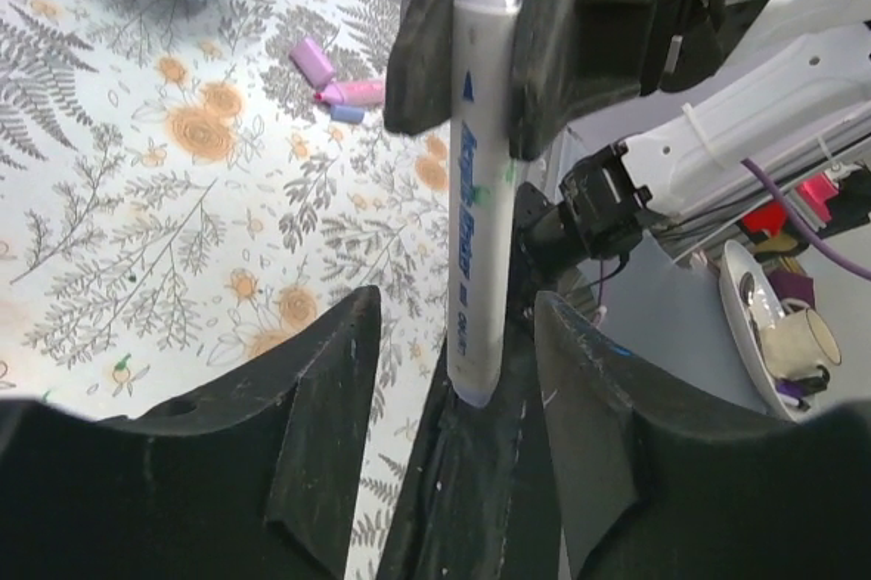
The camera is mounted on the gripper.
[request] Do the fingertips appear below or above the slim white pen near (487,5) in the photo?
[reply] below
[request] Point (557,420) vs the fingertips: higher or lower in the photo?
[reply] lower
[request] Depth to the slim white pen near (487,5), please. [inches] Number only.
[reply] 3.5
